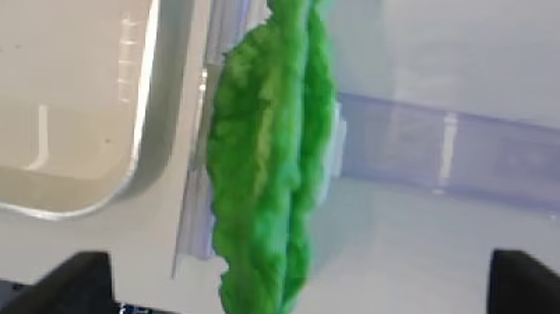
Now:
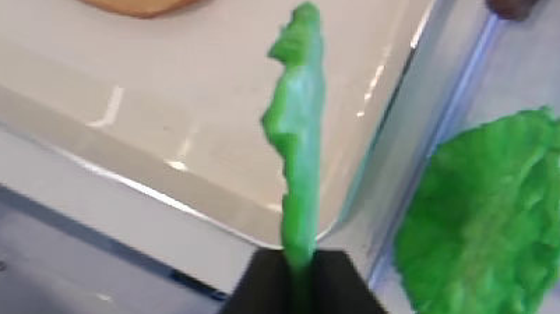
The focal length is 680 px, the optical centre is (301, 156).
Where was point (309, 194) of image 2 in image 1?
moved
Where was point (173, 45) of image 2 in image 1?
out of view
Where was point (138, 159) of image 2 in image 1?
out of view
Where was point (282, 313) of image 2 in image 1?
on the gripper
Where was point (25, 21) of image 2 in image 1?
out of view
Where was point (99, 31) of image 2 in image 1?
out of view
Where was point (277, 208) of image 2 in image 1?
[80, 174]
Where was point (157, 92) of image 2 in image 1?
out of view
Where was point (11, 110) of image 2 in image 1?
out of view
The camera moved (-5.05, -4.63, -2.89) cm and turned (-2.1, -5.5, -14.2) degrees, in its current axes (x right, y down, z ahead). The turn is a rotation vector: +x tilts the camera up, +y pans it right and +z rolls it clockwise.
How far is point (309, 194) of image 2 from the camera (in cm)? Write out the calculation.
Same point in image 1: it moved, so can't triangulate
Depth ≈ 12.1 cm
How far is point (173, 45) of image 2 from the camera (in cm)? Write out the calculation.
Same point in image 1: out of view, so can't triangulate
Depth ≈ 31.1 cm
